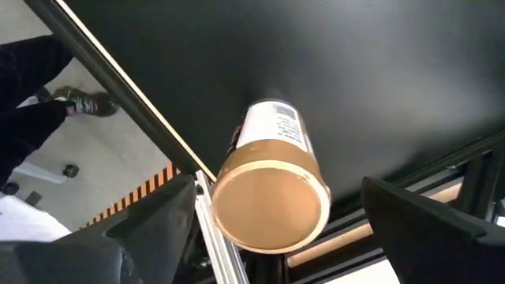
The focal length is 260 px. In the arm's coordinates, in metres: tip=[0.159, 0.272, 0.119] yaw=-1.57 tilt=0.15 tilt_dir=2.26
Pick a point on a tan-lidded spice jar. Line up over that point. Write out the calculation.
Tan-lidded spice jar: pixel (271, 193)
Going straight down, the gripper lands at: (281, 176)
Error right in the picture ≈ -0.004 m
Error up in the picture ≈ -0.011 m
Picture right, in the arm's axes = (cos(yaw), sin(yaw)) = (cos(-1.57), sin(-1.57)) = (0.001, -1.000)
Picture up, in the arm's axes = (-sin(yaw), cos(yaw)) = (1.000, 0.001)
Move = error right · picture right + error up · picture up = -0.004 · (0.001, -1.000) + (-0.011) · (1.000, 0.001) = (-0.011, 0.004) m
Target = tip + move = (0.159, 0.272) + (-0.011, 0.004) = (0.148, 0.276) m
Length of the move = √((-0.011)² + 0.004²) = 0.012 m
Already lined up (within 0.02 m)? 0.012 < 0.02, so yes
